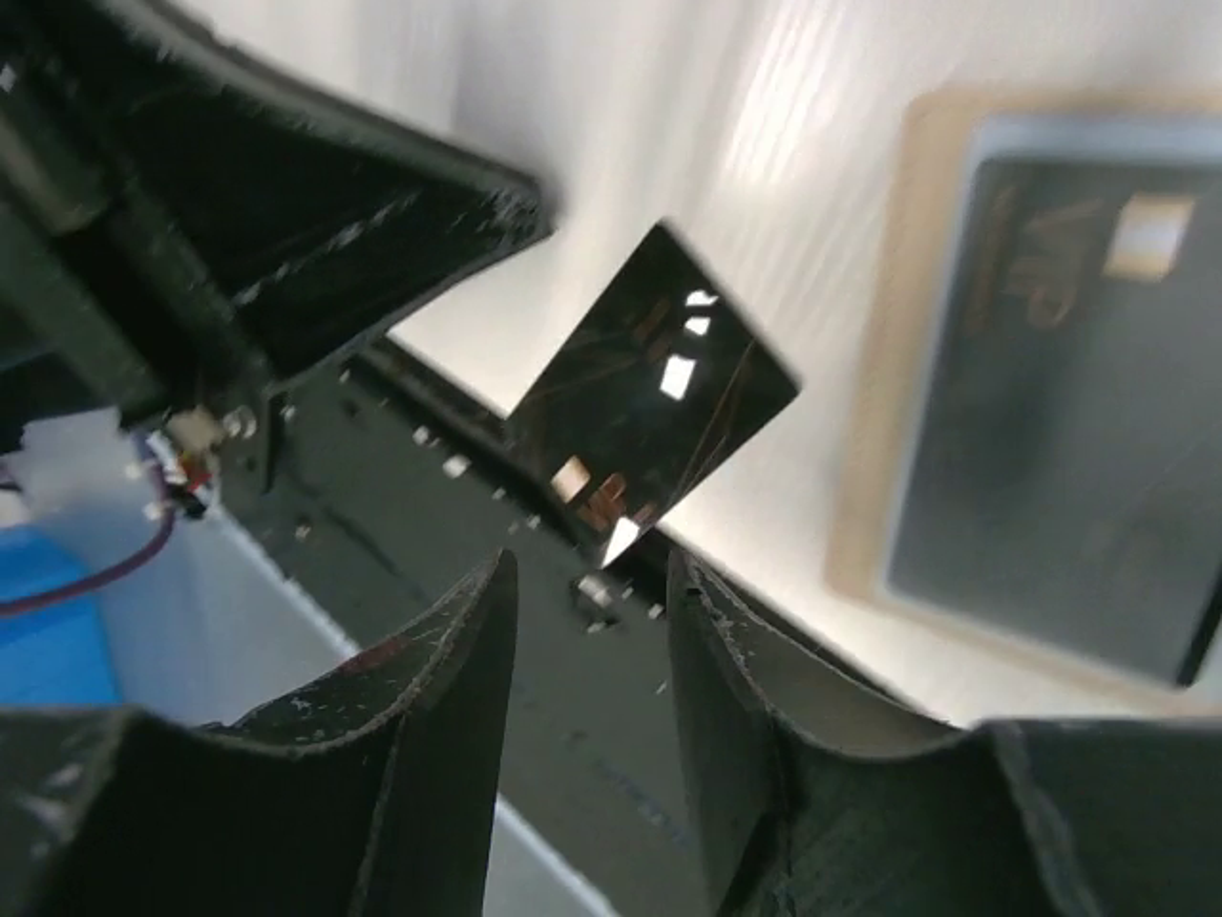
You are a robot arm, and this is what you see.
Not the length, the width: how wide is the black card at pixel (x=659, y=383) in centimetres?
Around 5.2 centimetres
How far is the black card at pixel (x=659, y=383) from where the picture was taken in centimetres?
Around 19.1 centimetres
